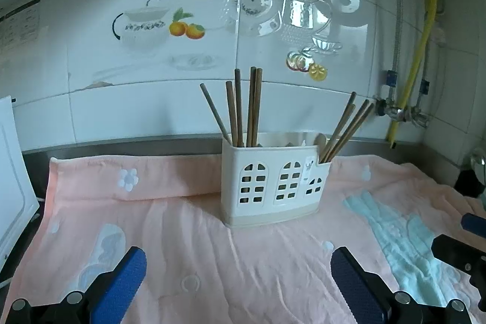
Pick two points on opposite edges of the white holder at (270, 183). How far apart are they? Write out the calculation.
Actual size ≈ 15.5 cm
Opposite edges: (271, 133), (278, 221)
Apparent size = √((278 - 271)² + (221 - 133)²) = 88 px
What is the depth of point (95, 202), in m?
0.394
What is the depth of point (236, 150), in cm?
31.2
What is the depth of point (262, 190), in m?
0.359
